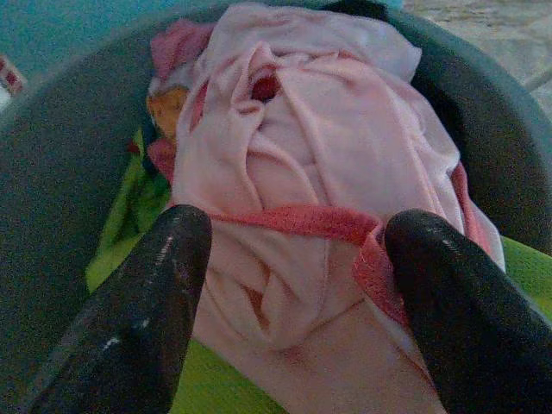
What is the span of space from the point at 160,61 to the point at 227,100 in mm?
126

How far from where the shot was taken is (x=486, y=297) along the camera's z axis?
0.06m

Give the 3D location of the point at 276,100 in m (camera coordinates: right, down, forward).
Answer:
(-0.001, -0.044, 0.144)

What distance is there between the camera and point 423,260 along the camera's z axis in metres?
0.08

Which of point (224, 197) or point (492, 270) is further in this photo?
point (224, 197)

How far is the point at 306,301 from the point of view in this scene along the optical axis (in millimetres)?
100

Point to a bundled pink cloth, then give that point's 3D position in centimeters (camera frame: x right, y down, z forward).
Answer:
(302, 180), at (0.8, -0.9, 11.7)

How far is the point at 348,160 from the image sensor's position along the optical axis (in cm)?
11.7

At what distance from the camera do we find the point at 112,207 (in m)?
0.28

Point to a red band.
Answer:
[302,221]

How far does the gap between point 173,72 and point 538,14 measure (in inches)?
51.09

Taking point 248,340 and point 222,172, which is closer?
point 248,340

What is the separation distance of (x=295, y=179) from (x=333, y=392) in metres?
0.07

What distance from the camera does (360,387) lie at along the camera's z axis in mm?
93

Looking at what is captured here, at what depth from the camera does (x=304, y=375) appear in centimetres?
10.2

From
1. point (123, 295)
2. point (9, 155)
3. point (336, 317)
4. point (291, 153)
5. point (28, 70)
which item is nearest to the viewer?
point (123, 295)

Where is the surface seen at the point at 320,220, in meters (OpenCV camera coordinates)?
(0.012, 0.004, 0.104)

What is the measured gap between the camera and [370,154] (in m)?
0.12

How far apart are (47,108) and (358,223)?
0.23m
